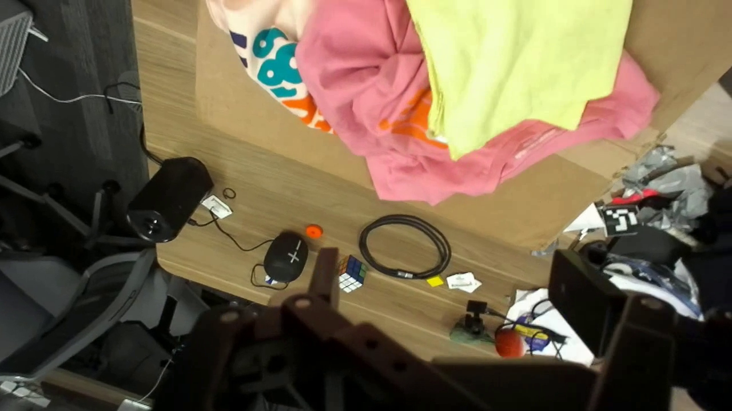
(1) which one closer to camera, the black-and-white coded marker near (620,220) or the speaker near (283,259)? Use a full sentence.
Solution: Of the black-and-white coded marker near (620,220) and the speaker near (283,259), nearest the camera position is the black-and-white coded marker.
